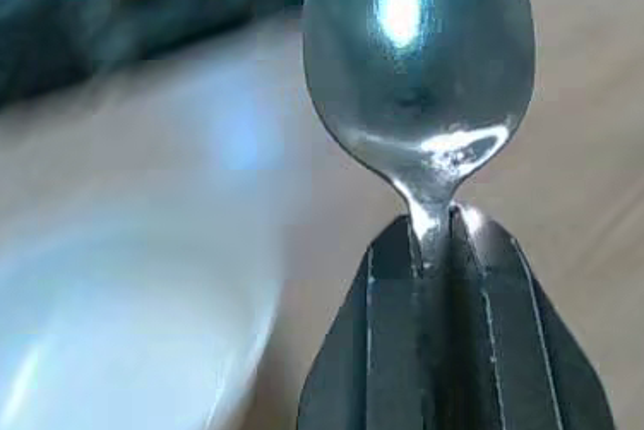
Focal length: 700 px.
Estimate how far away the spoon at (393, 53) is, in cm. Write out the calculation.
Real span ≈ 4.1 cm
Opposite edges: (304, 53), (533, 53)
Apparent span = 533 - 304 = 229 px
Distance = focal length * real span / apparent span = 700 * 4.1 / 229 = 12.5 cm
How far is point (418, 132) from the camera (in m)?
0.117
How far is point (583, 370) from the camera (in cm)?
7.5
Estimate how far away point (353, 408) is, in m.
0.071
